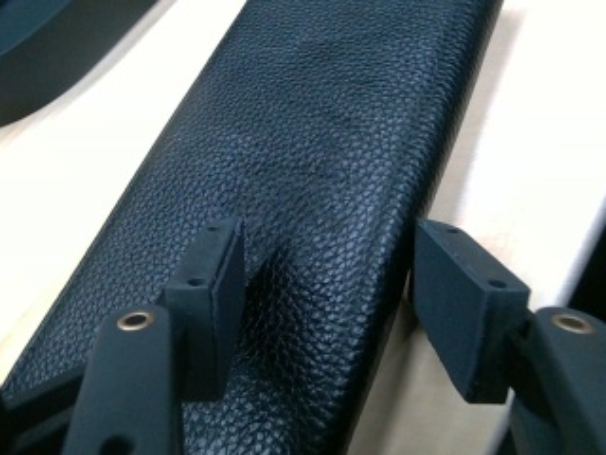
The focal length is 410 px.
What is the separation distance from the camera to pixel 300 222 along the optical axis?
0.102m

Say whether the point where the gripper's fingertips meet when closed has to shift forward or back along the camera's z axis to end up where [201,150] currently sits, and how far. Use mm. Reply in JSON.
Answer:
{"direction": "forward", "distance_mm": 22}

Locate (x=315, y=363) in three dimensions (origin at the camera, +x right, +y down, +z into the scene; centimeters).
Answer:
(0.2, 2.8, 8.5)

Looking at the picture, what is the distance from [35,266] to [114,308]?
78mm

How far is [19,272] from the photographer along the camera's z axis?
0.523 feet

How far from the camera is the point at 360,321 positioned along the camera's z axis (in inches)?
3.41

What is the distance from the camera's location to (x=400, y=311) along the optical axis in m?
0.098

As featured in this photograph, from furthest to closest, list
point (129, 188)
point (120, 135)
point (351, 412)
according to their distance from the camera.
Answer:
point (120, 135) → point (129, 188) → point (351, 412)

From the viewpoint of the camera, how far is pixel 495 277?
0.071 meters

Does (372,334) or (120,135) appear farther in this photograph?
(120,135)

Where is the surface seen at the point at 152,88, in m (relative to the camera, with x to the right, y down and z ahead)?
(-0.071, -0.066, 0.191)

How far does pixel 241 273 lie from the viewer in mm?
89

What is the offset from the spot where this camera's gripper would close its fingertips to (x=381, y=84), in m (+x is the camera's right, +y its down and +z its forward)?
(0.017, -0.049, 0.009)

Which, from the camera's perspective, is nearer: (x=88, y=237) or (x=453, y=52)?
(x=453, y=52)

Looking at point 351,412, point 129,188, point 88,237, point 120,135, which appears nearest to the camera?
point 351,412

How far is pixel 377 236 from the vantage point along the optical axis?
3.71 inches

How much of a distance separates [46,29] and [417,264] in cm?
20.4

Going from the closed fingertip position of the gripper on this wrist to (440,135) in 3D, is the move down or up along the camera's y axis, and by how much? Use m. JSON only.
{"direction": "up", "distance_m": 0.030}

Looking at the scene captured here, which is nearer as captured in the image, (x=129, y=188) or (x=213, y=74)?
(x=129, y=188)

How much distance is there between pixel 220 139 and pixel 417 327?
0.276 ft

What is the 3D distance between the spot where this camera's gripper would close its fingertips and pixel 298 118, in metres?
0.043

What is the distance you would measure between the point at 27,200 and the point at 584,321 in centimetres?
20.5

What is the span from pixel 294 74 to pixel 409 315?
9.0cm

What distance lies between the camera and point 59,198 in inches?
6.81

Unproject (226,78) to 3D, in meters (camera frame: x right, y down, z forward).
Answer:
(-0.029, -0.057, 0.156)

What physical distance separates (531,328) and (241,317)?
2.12 inches

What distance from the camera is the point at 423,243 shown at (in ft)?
0.293
